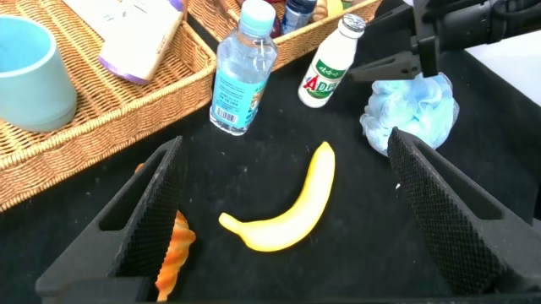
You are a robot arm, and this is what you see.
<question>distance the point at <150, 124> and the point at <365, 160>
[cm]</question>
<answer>30.6 cm</answer>
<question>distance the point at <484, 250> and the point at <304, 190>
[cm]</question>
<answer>26.9 cm</answer>
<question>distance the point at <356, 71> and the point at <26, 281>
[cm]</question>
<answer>39.5 cm</answer>
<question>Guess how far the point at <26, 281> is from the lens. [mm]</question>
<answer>245 mm</answer>
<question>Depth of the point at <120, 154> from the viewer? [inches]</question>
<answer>12.8 in</answer>
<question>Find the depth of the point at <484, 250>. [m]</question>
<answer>0.070 m</answer>
